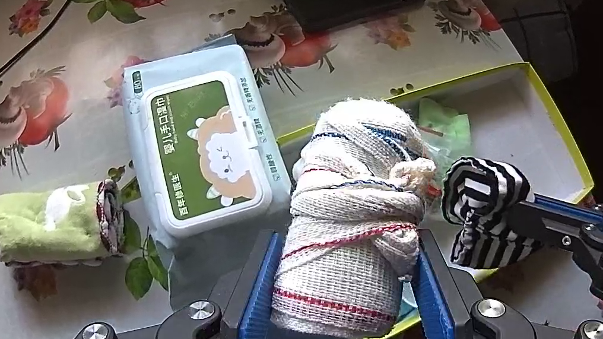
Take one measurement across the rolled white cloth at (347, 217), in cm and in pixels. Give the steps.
True size ≈ 3.9 cm
Opposite edges: (290, 208), (418, 229)
Size in pixels = sqrt((418 - 290)^2 + (229 - 208)^2) = 130 px
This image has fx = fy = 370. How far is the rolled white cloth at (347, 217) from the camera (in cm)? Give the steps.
Depth = focal length * true size / size in pixels = 370 * 3.9 / 130 = 11.1 cm
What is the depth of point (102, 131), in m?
0.247
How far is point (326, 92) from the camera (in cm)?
31.1
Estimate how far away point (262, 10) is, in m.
0.330
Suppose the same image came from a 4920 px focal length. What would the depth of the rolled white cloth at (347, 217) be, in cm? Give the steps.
Depth = focal length * true size / size in pixels = 4920 * 3.9 / 130 = 147.6 cm
